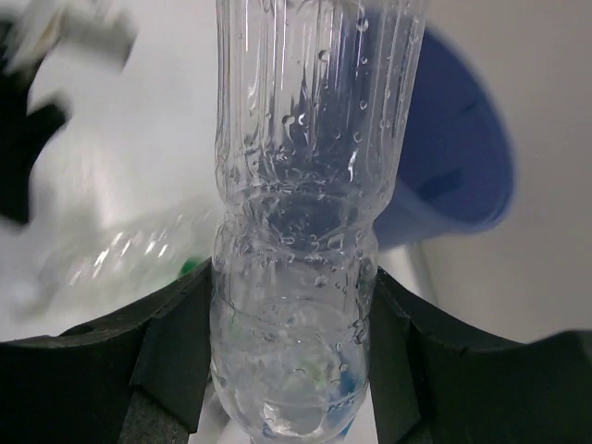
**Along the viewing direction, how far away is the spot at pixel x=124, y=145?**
Looks like 45.9 centimetres.

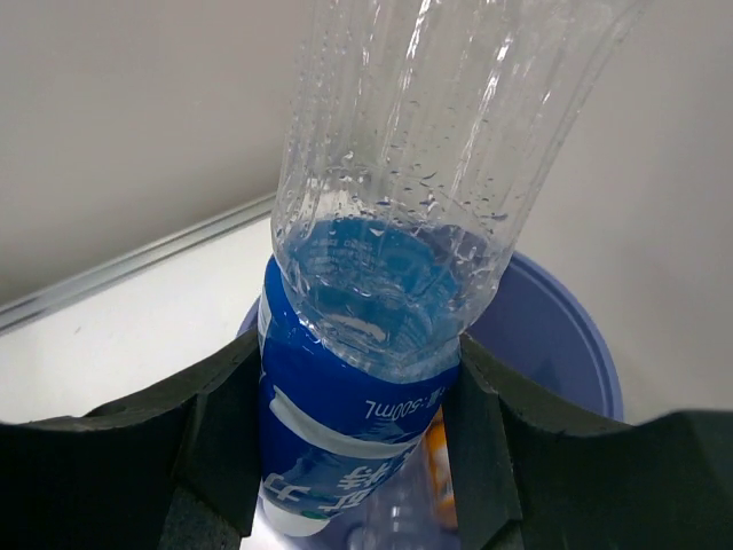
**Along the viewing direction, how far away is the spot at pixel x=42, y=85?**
Looks like 52.9 centimetres.

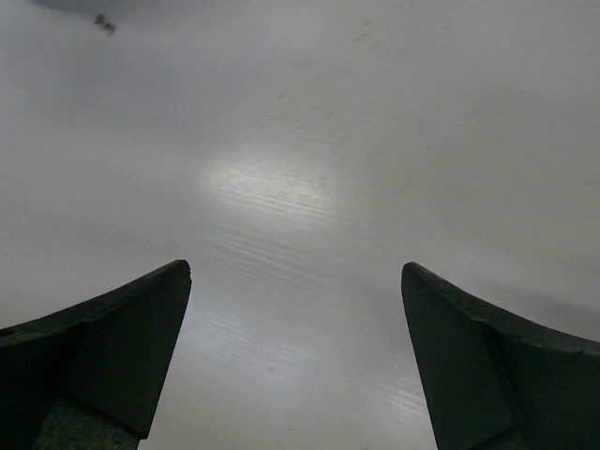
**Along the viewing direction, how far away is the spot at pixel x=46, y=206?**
Looks like 37.2 centimetres.

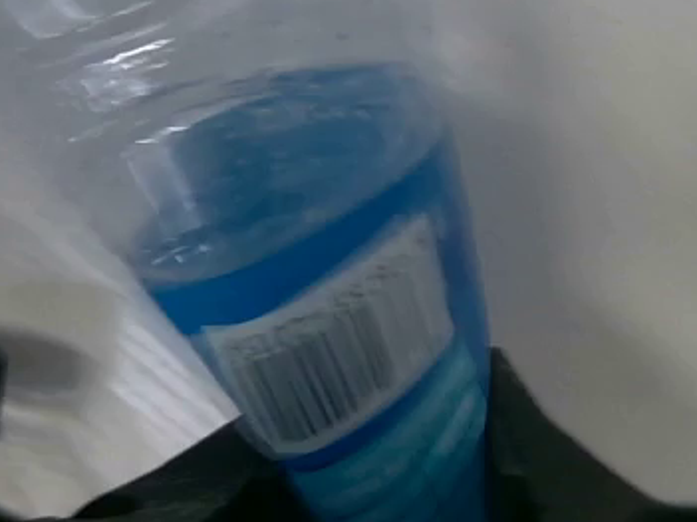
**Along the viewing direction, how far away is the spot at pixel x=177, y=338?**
Looks like 17.7 centimetres.

